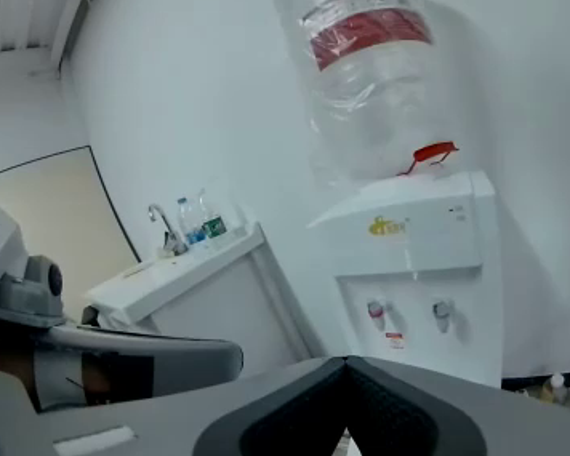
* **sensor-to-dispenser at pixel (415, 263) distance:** 0.297 meters
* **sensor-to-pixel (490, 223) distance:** 0.219 meters
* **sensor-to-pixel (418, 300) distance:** 0.344 meters
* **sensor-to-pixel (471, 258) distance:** 0.246 meters
